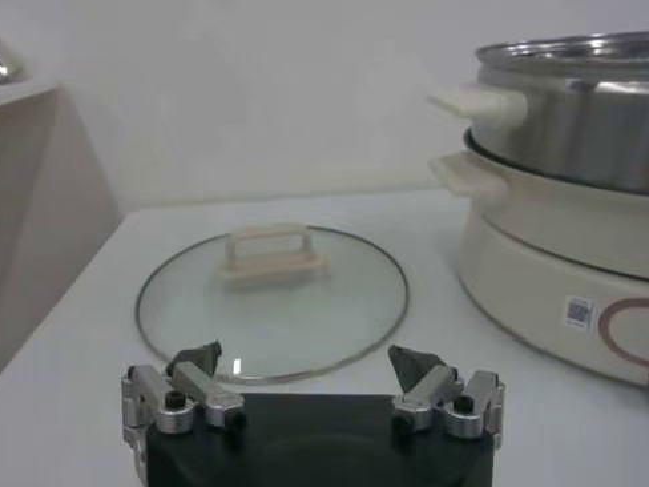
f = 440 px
### Camera distance of the surface at (4, 450)? (in meters) Use a full sentence.
The surface at (4, 450) sits 0.284 m from the camera.

### Tell me the distance from the viewpoint to the surface at (424, 202). (in meters) Use a full sentence.
Relative to the camera, the surface at (424, 202) sits at a depth of 0.642 m.

### How far is the surface at (295, 21) away from the surface at (424, 202)? (in meters) Use a full sentence.
The surface at (424, 202) lies at a distance from the surface at (295, 21) of about 0.304 m.

### Let me know whether the surface at (625, 210) is farther from the camera than 0.6 m.
nope

